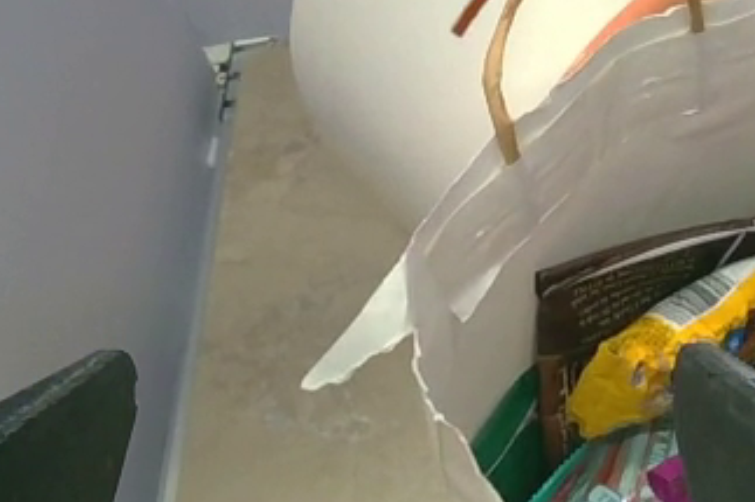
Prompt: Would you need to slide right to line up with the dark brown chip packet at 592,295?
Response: yes

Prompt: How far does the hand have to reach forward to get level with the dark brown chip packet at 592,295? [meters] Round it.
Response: approximately 0.11 m

